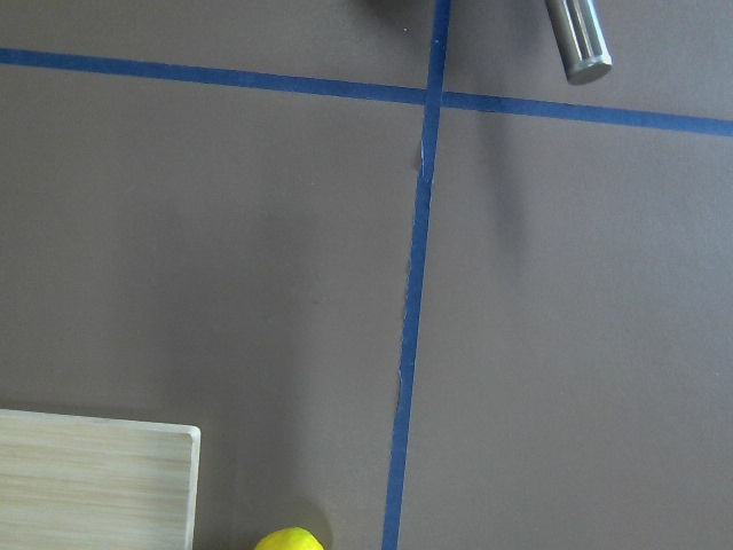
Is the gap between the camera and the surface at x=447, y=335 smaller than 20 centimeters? no
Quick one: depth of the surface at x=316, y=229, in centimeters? The camera is 34.6 centimeters from the surface at x=316, y=229.
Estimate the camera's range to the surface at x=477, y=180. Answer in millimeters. I'd say 347 millimeters.
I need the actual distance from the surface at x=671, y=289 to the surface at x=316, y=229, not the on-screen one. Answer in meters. Roughly 0.238 meters in a straight line.
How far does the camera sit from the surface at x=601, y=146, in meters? Around 0.349 meters.
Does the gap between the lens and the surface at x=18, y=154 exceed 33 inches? no
